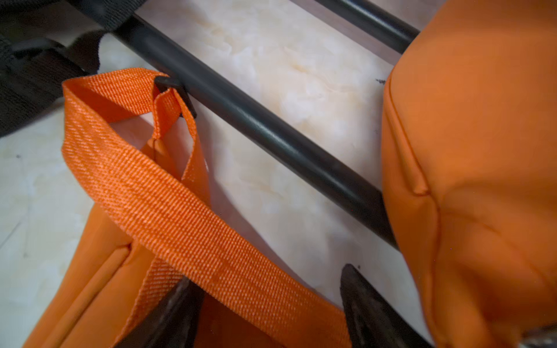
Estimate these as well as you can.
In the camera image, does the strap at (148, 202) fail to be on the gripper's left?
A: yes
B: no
B
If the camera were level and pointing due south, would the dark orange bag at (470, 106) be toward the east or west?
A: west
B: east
A
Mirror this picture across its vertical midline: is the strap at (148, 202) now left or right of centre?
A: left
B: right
B
